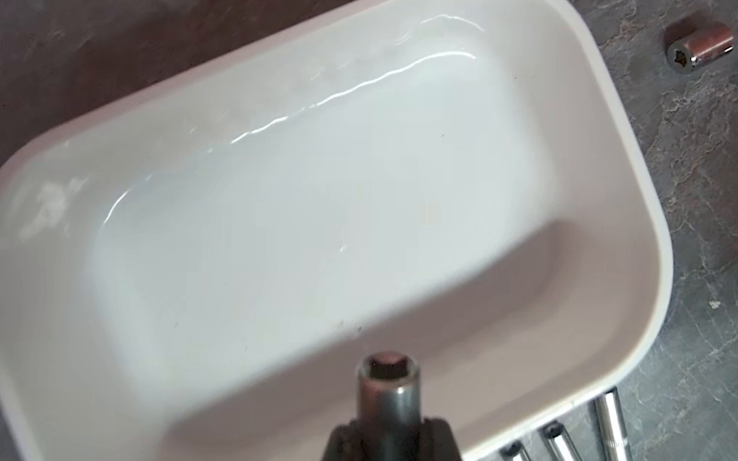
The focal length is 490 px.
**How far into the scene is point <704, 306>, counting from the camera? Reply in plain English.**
Somewhere near 25.9 cm.

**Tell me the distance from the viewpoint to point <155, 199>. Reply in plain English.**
Its depth is about 23.9 cm.

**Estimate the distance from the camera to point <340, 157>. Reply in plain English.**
It's 23.9 cm away.

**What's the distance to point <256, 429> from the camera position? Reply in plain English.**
Somewhere near 25.0 cm.

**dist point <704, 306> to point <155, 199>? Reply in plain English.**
Around 28.7 cm, point to point.

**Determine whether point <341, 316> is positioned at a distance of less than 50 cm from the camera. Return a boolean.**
True

